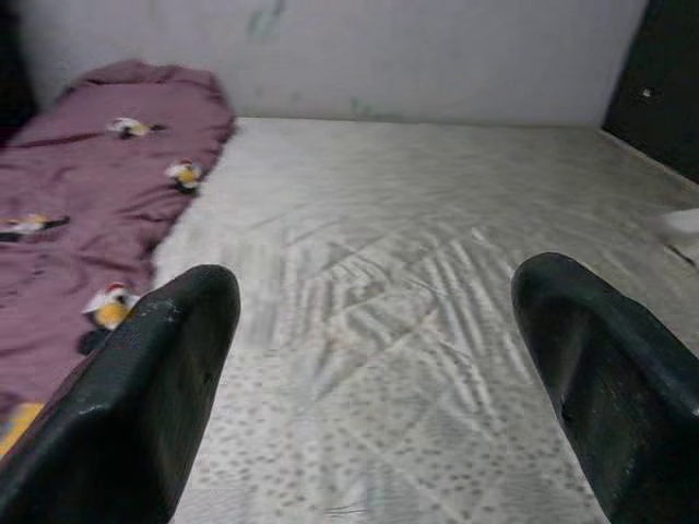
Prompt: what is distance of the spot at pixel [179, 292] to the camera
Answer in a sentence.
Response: In this image, the depth of the spot at pixel [179, 292] is roughly 80 millimetres.

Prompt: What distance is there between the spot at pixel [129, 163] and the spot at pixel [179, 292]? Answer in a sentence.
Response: The actual distance between the spot at pixel [129, 163] and the spot at pixel [179, 292] is close to 1002 millimetres.

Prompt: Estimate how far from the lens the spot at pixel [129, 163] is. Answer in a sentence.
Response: The distance between the lens and the spot at pixel [129, 163] is 951 millimetres.

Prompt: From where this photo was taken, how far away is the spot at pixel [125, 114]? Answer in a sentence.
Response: Seen from the camera, the spot at pixel [125, 114] lies at a depth of 1141 millimetres.

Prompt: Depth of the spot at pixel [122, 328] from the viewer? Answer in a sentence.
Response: In this image, the depth of the spot at pixel [122, 328] is roughly 70 millimetres.

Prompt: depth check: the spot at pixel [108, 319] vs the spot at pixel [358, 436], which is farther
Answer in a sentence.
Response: Between the spot at pixel [108, 319] and the spot at pixel [358, 436], the object deeper in the scene is the spot at pixel [108, 319].

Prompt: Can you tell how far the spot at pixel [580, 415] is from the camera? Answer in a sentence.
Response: The camera sees the spot at pixel [580, 415] at a depth of 78 millimetres.

